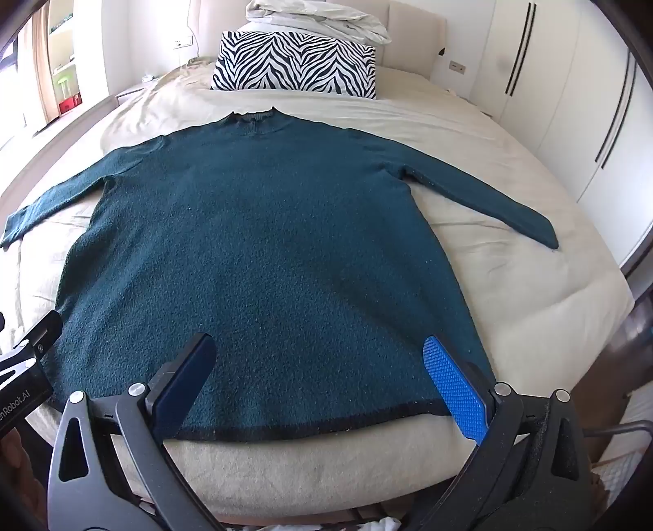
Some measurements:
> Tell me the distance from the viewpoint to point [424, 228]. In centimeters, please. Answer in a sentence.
The camera sees point [424, 228] at a depth of 29.3 centimeters.
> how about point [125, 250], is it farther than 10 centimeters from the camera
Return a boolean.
true
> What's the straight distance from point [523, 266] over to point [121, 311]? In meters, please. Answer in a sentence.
distance from point [523, 266] to point [121, 311] is roughly 0.509 meters
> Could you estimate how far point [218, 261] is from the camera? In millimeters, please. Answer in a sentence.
The range from the camera to point [218, 261] is 239 millimeters.
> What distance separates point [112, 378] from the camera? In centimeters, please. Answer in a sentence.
Point [112, 378] appears at a camera distance of 14.8 centimeters.
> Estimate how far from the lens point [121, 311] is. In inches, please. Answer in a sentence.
Measured from the camera, point [121, 311] is 7.4 inches away.
